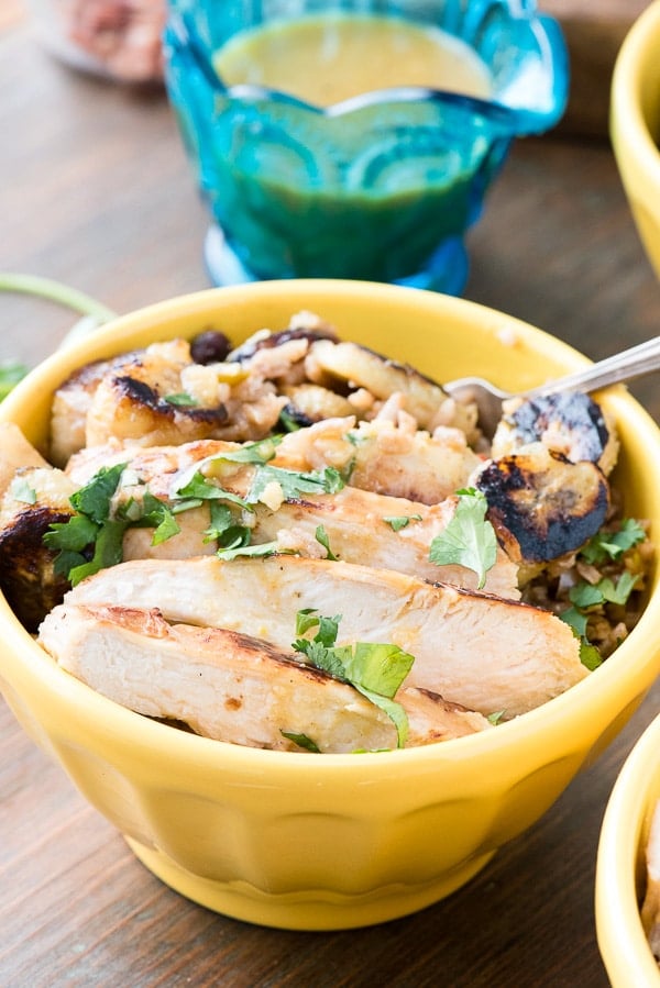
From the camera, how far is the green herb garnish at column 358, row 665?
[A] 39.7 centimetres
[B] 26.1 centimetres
A

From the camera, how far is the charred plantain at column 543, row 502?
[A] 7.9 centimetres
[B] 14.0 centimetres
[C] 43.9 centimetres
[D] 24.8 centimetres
C

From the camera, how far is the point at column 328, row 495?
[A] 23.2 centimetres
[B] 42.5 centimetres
B

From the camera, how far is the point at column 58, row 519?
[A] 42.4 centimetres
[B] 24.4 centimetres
A

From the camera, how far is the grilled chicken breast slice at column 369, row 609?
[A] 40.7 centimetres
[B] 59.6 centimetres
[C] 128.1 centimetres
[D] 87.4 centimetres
A

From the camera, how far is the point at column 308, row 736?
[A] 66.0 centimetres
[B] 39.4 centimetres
B

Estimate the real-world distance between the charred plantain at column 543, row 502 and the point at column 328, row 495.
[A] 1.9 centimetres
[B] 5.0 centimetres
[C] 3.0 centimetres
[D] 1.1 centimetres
B

